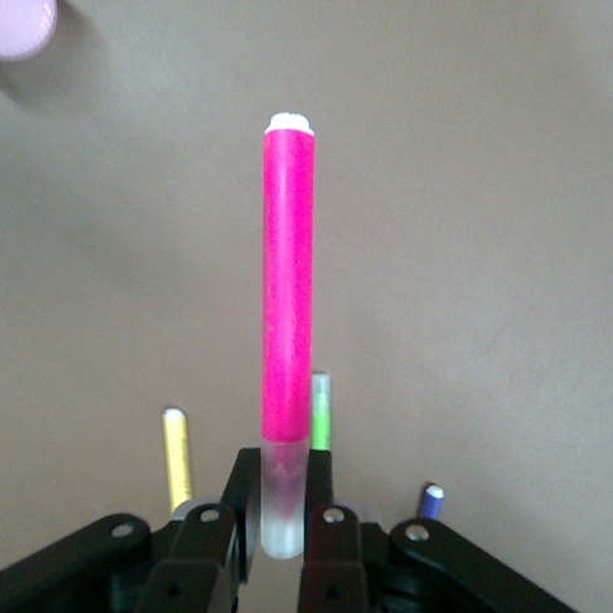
how big is the pink marker at (287, 139) lengthwise
[centimeters]
Answer: About 12.3 cm.
From the camera, how far is the yellow marker at (176, 441)? [centimeters]
Answer: 43.1 cm from the camera.
To grasp the pink marker at (287, 139), what opening width is needed? [centimeters]
Answer: Roughly 1.3 cm.
What distance separates the green marker at (321, 379) from the pink marker at (287, 139)? [centimeters]
Answer: Just about 32.2 cm.
Tell me the distance from the camera to the green marker at (321, 379). [centimeters]
Answer: 42.9 cm from the camera.
